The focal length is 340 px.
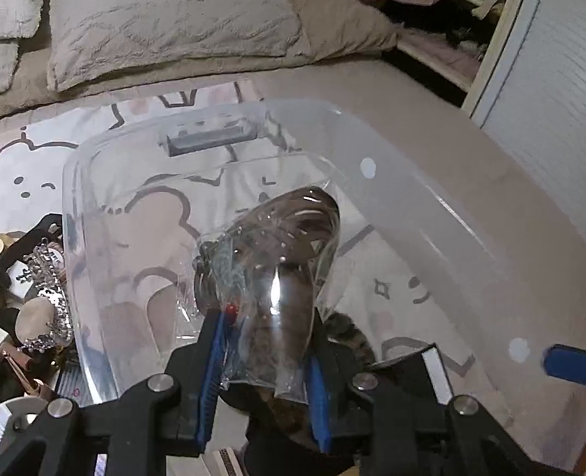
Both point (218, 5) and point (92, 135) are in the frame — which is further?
point (218, 5)

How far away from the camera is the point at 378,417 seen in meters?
0.068

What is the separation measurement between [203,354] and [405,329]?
1.188 ft

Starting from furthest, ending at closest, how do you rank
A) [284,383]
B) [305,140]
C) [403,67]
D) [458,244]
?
1. [403,67]
2. [305,140]
3. [458,244]
4. [284,383]

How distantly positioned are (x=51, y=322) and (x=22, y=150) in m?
0.388

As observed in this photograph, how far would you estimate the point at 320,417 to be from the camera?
0.240ft

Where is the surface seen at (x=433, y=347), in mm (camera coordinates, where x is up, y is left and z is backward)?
(-91, -119, -254)

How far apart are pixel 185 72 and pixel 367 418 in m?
0.820

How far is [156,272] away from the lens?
1.225 ft

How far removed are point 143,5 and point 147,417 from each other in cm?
88.5

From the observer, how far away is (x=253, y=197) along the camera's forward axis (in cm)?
48.9

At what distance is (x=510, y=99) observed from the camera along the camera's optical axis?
2.338 feet

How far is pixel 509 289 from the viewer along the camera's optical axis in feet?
0.656

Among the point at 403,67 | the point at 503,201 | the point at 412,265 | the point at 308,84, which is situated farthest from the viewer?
the point at 403,67

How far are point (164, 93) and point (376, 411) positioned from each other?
746 millimetres

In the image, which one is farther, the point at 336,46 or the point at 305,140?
the point at 336,46

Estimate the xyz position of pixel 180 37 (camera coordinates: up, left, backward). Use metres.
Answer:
(0.483, 0.260, -0.669)

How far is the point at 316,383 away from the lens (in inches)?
3.26

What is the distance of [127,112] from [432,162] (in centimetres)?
64.0

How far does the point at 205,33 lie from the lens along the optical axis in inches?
27.34

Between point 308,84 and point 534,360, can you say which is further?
point 308,84

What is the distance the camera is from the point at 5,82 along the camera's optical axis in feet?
1.605

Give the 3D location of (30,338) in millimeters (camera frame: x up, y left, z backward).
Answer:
(-108, 271, -261)
